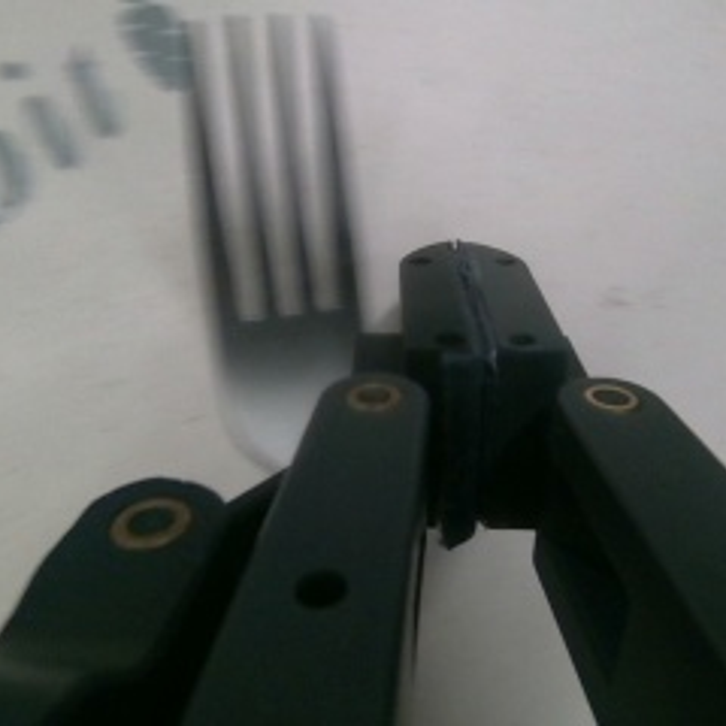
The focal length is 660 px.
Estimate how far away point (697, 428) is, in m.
0.119
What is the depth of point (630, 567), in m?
0.062
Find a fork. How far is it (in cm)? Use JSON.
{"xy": [285, 349], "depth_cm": 10.3}
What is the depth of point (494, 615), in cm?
10.8
